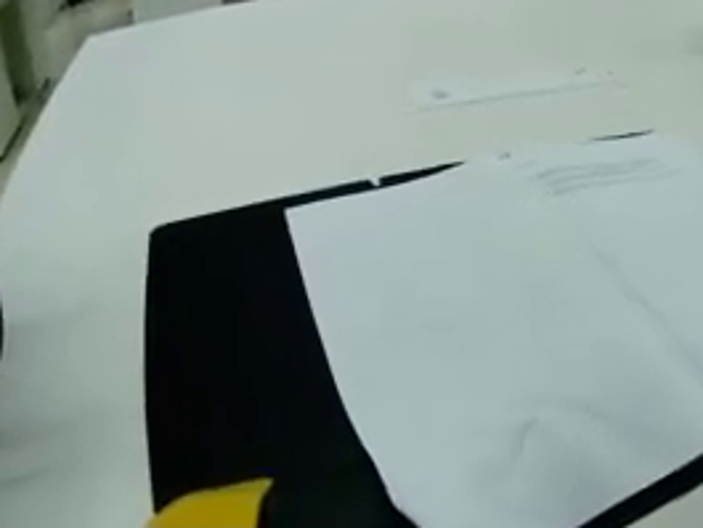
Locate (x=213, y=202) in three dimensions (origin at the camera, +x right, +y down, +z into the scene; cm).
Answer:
(-11.6, -4.8, 45.4)

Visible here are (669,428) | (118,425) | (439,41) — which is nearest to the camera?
(669,428)

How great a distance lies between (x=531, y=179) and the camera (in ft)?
1.397

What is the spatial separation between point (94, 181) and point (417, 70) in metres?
0.397

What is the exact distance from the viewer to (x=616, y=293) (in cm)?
32.1

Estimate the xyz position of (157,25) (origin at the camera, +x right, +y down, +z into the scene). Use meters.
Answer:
(-0.386, -0.422, 0.935)

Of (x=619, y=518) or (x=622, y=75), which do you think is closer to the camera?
(x=619, y=518)

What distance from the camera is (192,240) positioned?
41.6 cm

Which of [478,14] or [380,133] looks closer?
[380,133]

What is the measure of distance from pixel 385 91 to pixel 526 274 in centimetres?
33.0

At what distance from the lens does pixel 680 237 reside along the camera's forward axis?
0.355 m

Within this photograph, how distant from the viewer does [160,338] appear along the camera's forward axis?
1.118 feet

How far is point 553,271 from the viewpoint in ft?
1.129

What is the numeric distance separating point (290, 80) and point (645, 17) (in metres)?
0.701

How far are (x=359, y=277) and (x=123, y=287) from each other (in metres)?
0.174

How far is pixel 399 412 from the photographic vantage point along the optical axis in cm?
28.1

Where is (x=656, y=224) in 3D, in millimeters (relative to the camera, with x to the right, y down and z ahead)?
(224, -29, 368)

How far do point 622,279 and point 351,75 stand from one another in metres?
0.435

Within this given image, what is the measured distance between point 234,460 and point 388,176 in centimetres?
27.2

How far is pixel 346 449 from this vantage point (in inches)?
10.63

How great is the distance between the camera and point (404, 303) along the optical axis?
34.1 centimetres

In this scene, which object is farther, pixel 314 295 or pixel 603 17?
pixel 603 17

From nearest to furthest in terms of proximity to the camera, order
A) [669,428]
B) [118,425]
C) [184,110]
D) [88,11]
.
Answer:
[669,428]
[118,425]
[184,110]
[88,11]
